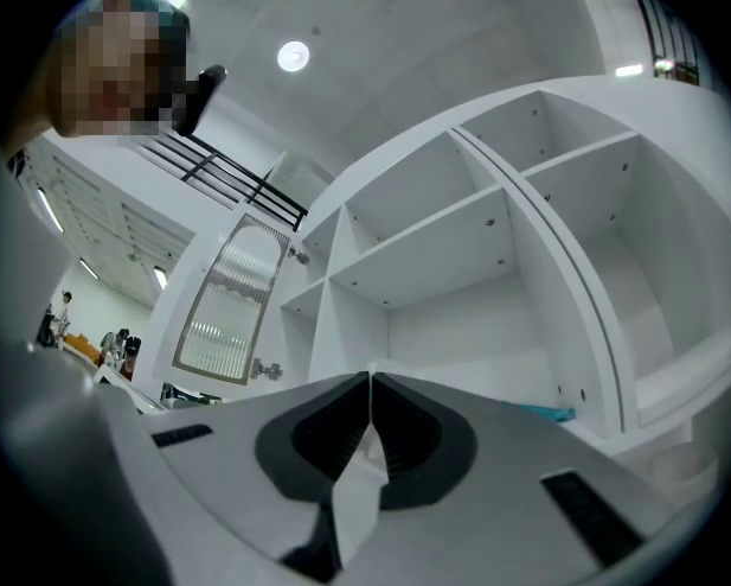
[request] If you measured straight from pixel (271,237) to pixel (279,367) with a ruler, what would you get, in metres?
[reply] 0.485 metres.
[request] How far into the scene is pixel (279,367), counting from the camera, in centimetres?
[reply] 52.9 centimetres.
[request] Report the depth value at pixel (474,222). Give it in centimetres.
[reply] 25.6 centimetres.
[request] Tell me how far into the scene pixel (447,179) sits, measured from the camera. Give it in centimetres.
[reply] 46.8 centimetres.
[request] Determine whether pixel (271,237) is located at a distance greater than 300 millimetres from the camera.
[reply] Yep.
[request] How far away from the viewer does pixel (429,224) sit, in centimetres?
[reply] 27.2 centimetres.
